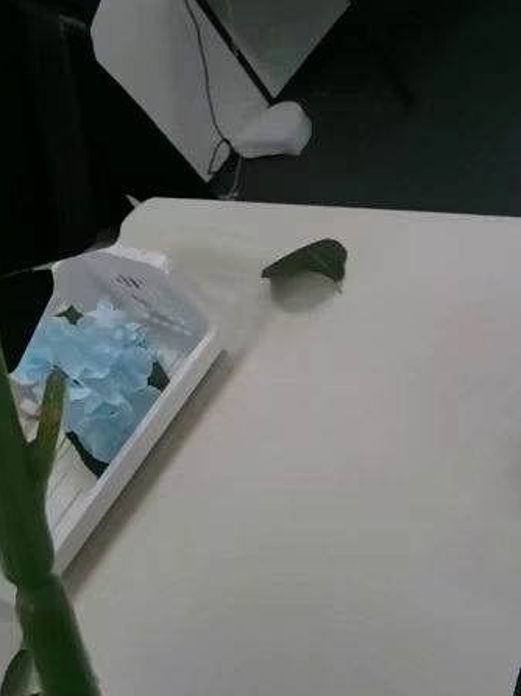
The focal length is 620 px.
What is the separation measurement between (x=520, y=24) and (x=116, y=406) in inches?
77.38

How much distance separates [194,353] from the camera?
605 millimetres

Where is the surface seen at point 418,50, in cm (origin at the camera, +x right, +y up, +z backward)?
(55.4, 104.5, -222.4)

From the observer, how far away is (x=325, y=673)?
1.266 ft

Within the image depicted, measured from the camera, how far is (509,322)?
462 mm

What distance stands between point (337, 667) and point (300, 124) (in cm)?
217.2

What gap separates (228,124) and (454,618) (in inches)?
94.73

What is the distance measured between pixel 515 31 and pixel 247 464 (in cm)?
193.8

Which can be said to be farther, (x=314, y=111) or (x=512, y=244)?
(x=314, y=111)

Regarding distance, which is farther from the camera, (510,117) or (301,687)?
(510,117)

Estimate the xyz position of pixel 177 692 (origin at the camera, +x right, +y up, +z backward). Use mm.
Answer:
(-62, -256, -440)

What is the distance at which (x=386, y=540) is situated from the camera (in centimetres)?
41.7

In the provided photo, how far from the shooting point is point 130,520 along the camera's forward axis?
1.905 ft

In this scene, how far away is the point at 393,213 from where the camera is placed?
616 mm

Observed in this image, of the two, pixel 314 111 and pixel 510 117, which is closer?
pixel 510 117

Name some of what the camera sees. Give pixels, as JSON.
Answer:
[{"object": "stem", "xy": [16, 497]}]

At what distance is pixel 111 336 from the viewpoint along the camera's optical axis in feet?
2.092

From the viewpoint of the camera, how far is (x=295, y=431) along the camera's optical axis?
52.3cm
